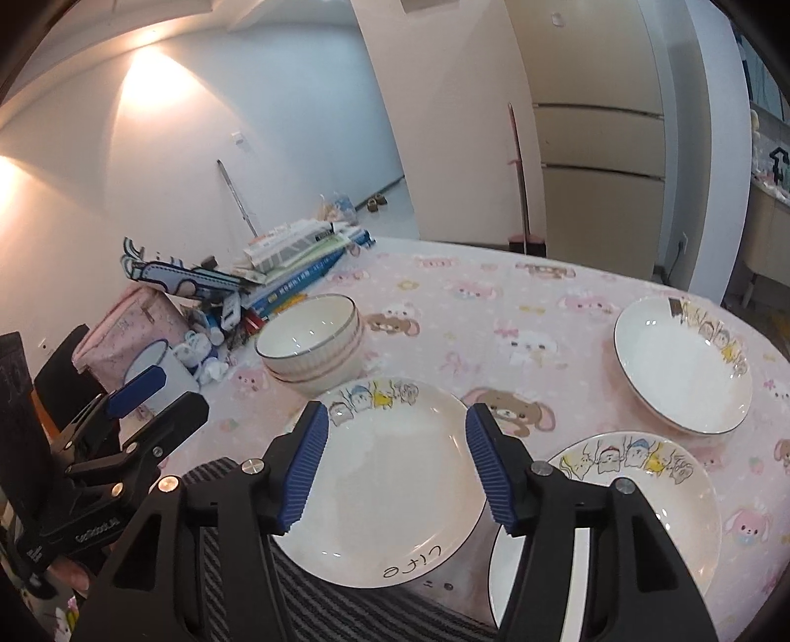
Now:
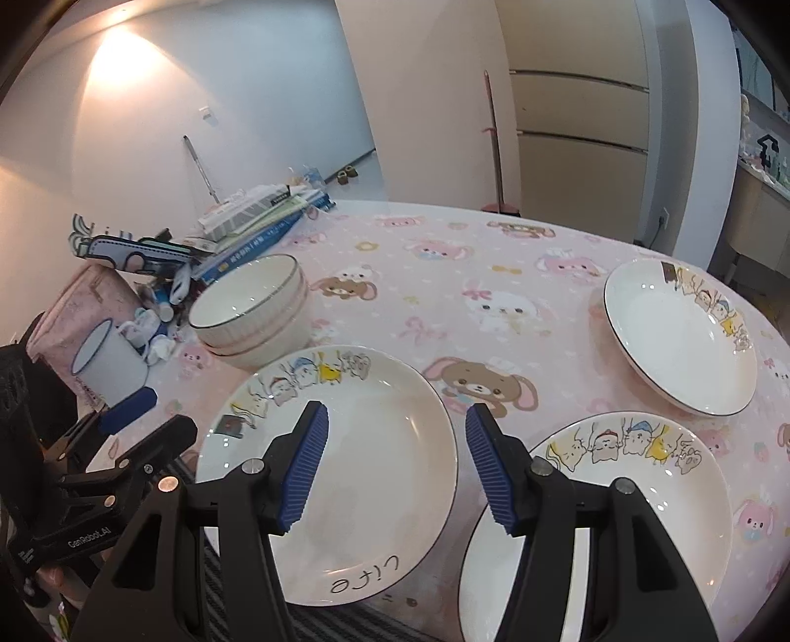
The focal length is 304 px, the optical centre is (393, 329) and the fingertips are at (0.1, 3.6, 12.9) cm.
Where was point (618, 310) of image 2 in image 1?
[626, 345]
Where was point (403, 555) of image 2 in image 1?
[443, 545]
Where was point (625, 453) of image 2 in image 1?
[626, 465]
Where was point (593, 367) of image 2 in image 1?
[602, 394]
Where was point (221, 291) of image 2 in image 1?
[283, 324]
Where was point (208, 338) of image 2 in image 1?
[277, 367]
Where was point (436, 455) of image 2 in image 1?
[473, 467]
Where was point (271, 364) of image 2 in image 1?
[330, 390]
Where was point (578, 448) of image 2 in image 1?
[586, 460]
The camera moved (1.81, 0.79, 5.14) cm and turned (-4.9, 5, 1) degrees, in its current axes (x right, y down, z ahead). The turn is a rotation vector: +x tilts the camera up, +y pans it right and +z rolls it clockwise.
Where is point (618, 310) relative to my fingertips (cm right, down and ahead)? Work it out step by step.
Match in image 1: (626, 345)
Lens distortion: too large to triangulate
Estimated depth ~ 23.3 cm
Right of the camera ~ 21.7 cm
Down from the camera ~ -1.8 cm
From the fingertips = (right, down, depth) - fingertips = (21.7, -1.8, 23.3) - (0.1, 3.6, 12.9) = (21.6, -5.4, 10.4) cm
Between the fingers? no
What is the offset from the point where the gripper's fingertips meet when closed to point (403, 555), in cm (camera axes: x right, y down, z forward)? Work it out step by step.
Match in image 1: (443, 545)
Lens distortion: too large to triangulate
Estimated depth ~ 14.0 cm
Right of the camera ~ 0.6 cm
Down from the camera ~ 13.0 cm
From the fingertips = (right, down, depth) - fingertips = (0.6, 13.0, 14.0) - (0.1, 3.6, 12.9) = (0.5, 9.4, 1.1) cm
Between the fingers? no
